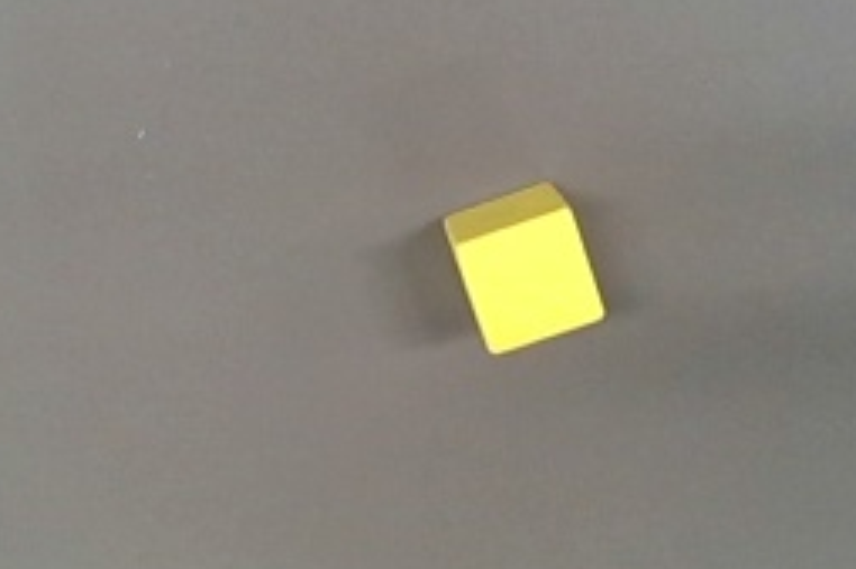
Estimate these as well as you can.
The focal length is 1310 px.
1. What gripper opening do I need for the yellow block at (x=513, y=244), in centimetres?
about 5.0 centimetres
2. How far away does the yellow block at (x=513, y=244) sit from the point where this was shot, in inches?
about 20.6 inches
